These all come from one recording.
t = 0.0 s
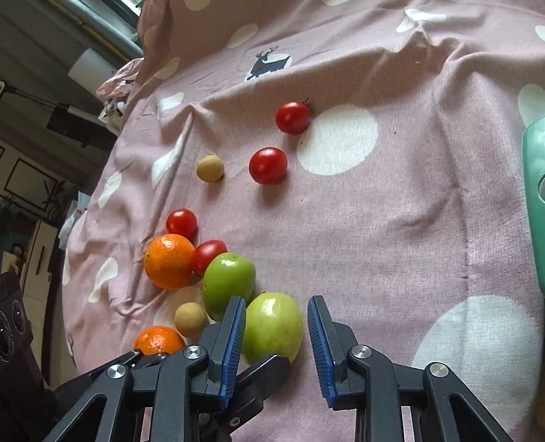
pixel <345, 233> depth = 15.8 cm.
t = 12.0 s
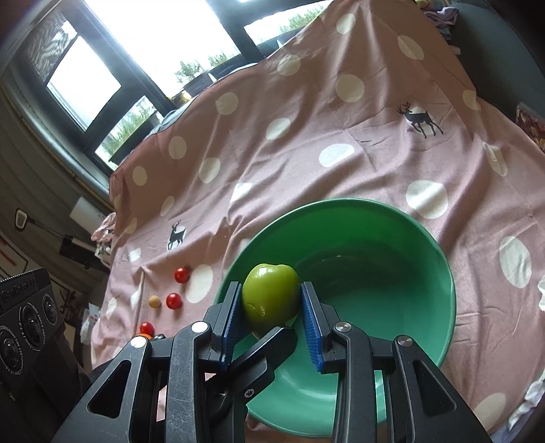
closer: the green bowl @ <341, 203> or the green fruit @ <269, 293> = The green fruit.
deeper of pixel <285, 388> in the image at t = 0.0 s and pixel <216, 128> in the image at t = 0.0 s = Pixel <216, 128> in the image at t = 0.0 s.
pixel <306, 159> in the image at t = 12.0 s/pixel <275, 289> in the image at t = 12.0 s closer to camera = Pixel <275, 289> in the image at t = 12.0 s.
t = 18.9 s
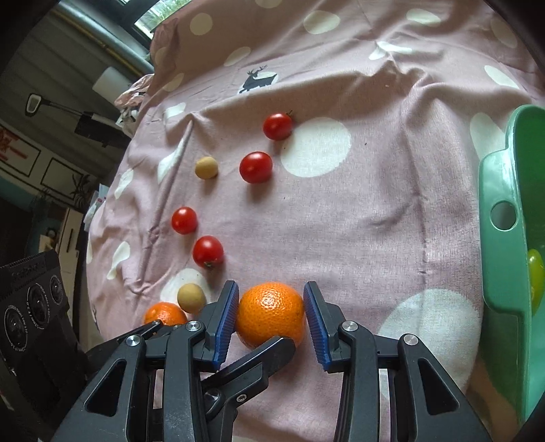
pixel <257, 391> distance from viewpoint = 7.4 cm.
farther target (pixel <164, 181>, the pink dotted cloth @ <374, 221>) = Pixel <164, 181>.
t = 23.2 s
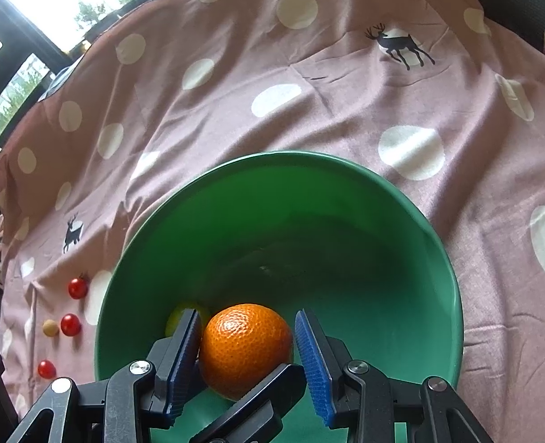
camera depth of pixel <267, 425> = 7.0 cm.
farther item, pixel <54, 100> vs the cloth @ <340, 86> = Pixel <54, 100>.
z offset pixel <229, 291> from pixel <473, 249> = 4.8 cm.
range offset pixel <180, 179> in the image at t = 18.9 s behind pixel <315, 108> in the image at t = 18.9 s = 4.3 cm.
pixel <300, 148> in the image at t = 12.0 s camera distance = 40.4 cm.
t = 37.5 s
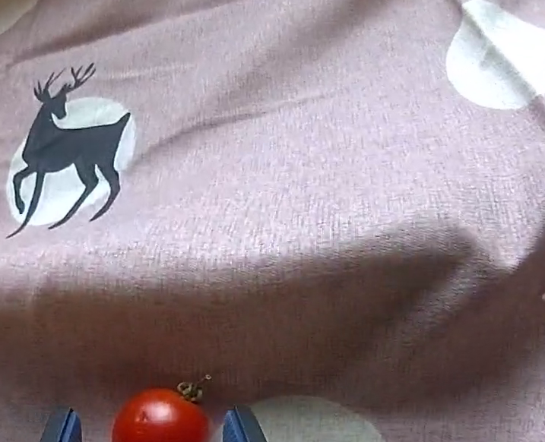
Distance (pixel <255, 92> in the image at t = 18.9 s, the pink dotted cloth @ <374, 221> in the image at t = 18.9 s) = 18.4 cm.
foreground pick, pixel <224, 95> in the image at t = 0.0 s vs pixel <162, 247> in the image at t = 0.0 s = Pixel <162, 247> in the image at t = 0.0 s.
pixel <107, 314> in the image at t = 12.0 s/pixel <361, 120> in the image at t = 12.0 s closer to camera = Pixel <361, 120> in the image at t = 12.0 s.
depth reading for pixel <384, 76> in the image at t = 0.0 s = 17.3 cm.
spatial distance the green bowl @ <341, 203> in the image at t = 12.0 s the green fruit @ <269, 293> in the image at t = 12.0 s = 12.3 cm.
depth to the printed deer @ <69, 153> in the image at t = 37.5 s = 19.7 cm.
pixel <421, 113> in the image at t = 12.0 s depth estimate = 27.9 cm.
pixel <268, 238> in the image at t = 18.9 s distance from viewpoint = 16.9 cm.
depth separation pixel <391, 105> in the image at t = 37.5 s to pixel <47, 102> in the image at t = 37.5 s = 4.5 cm.
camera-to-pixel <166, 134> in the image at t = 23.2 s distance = 37.0 cm.
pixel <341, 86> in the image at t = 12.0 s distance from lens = 36.1 cm.
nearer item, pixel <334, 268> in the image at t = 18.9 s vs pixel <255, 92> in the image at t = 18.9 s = Pixel <334, 268> in the image at t = 18.9 s.
